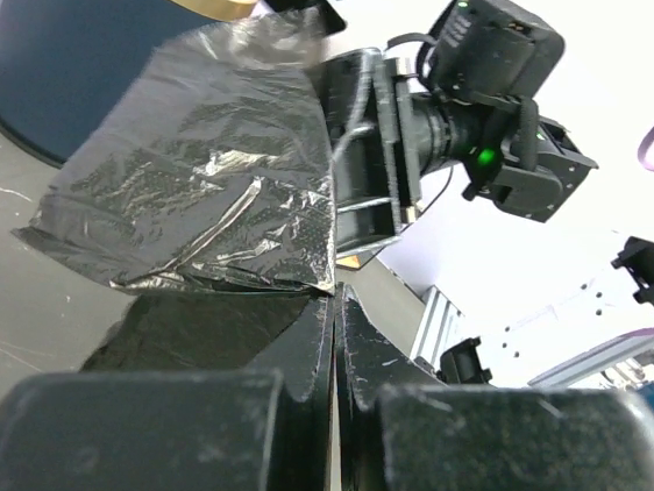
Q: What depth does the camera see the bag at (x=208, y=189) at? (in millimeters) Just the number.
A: 160
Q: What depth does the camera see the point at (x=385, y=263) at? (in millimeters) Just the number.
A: 926
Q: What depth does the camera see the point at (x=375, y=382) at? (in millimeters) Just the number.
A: 74
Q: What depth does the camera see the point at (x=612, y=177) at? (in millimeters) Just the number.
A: 336
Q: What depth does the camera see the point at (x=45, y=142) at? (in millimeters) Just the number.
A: 507
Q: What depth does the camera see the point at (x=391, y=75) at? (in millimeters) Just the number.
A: 232
